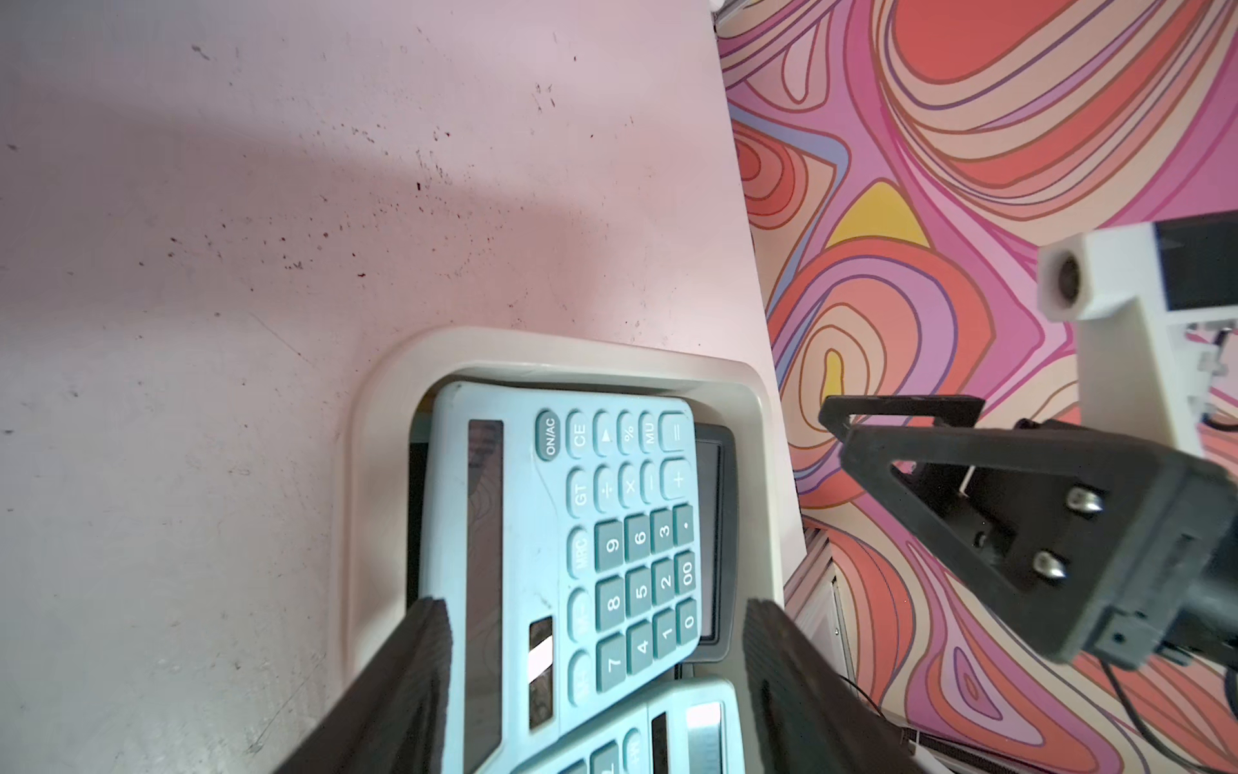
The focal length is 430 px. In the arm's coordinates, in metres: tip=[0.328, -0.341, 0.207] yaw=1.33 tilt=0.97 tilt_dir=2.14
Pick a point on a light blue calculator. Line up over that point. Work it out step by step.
Light blue calculator: at (561, 522)
Spot straight below the gripper: (485, 576)
Error right in the picture ≈ 0.030 m
Error up in the picture ≈ 0.012 m
Picture right, in the arm's axes = (cos(yaw), sin(yaw)) = (cos(1.33), sin(1.33)) = (0.238, 0.971)
Picture up, in the arm's axes = (-sin(yaw), cos(yaw)) = (-0.971, 0.238)
Move = error right × picture right + error up × picture up = 0.030 × (0.238, 0.971) + 0.012 × (-0.971, 0.238) = (-0.005, 0.032) m
Goal = tip + move = (0.328, -0.341) + (-0.005, 0.032) = (0.323, -0.309) m
Length of the move = √((-0.005)² + 0.032²) = 0.032 m
Lined up already (within 0.02 m)? 0.032 ≥ 0.02, so no
